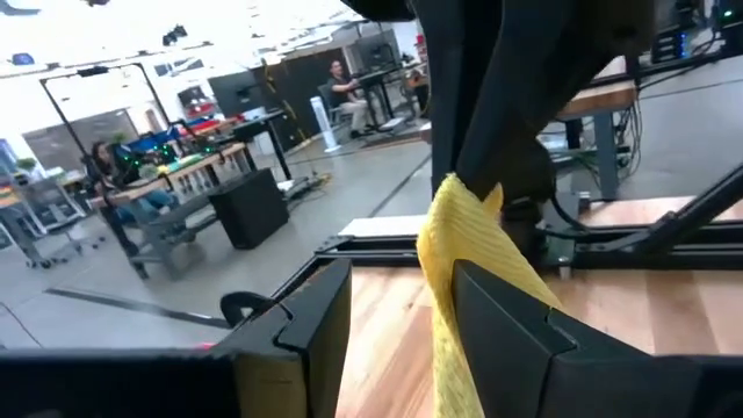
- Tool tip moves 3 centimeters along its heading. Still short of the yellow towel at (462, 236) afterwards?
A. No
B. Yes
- A
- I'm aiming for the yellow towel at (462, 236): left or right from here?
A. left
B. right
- B
